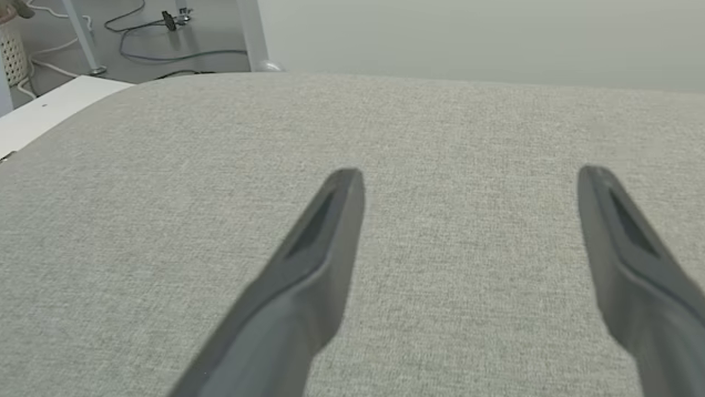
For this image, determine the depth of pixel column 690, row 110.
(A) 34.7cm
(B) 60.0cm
(A)
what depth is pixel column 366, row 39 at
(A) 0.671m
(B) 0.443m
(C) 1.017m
(A)
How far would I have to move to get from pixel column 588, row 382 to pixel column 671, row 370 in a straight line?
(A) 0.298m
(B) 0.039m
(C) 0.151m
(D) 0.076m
(C)
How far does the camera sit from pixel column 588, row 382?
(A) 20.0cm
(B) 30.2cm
(A)
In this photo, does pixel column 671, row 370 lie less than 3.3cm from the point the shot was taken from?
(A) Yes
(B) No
(B)
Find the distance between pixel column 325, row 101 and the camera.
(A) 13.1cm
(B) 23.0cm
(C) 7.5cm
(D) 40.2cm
(D)
